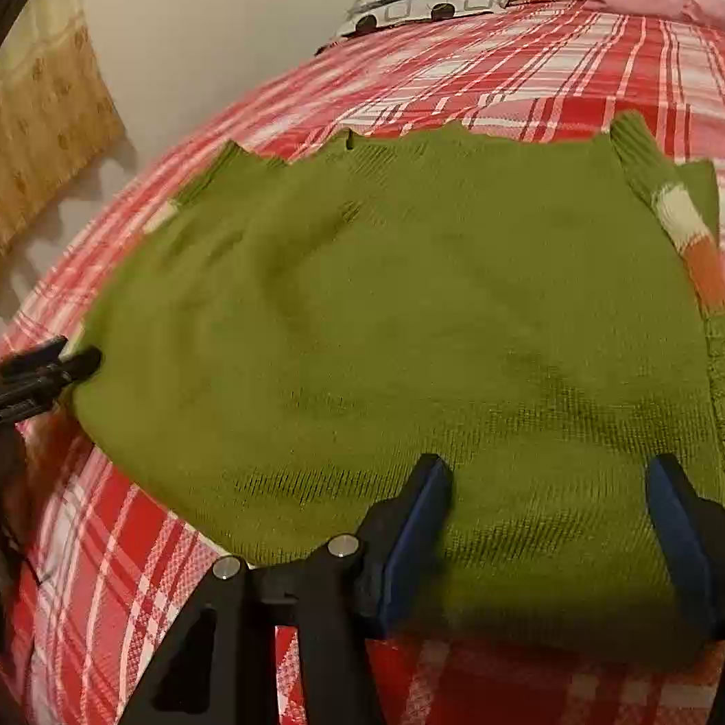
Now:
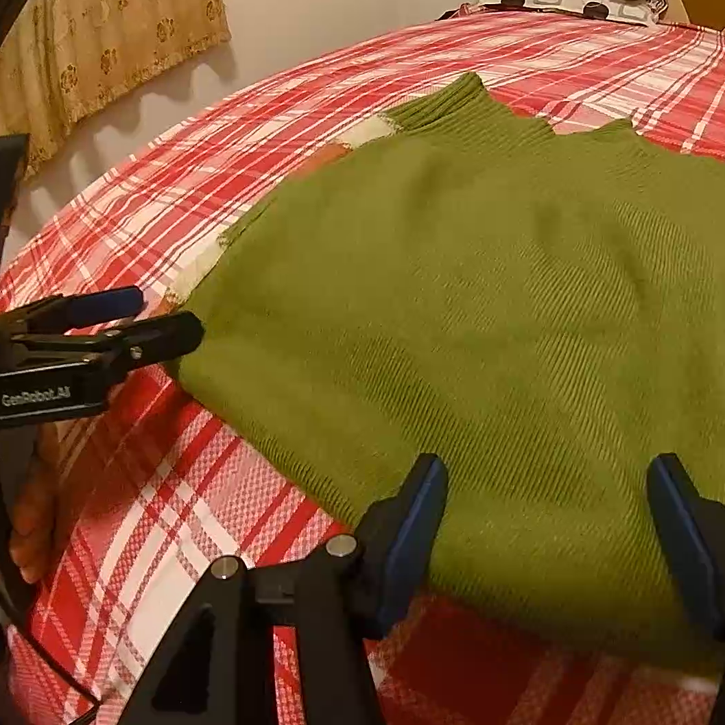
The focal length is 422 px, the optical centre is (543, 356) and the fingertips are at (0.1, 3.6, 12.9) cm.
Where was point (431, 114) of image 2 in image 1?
[201, 186]
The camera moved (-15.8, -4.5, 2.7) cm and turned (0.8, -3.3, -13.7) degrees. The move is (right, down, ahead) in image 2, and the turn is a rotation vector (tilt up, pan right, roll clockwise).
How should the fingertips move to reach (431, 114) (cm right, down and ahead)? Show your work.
In image 1: (201, 186)
Lens distortion: too large to triangulate
Depth ≈ 23.6 cm
Right of the camera ≈ -7.3 cm
Down from the camera ≈ -15.8 cm
Offset = (right, down, depth) − fingertips = (-7.3, -15.8, 23.6) − (0.1, 3.6, 12.9) = (-7.4, -19.4, 10.7) cm
Between the fingers? no
